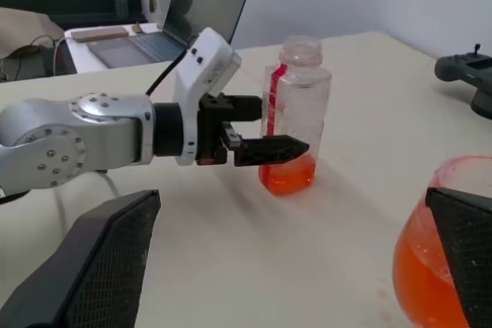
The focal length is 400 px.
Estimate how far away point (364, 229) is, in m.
0.392
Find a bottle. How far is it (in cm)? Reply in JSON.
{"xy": [298, 84], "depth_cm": 36.1}
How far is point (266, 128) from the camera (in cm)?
39.9
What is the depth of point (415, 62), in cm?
77.5
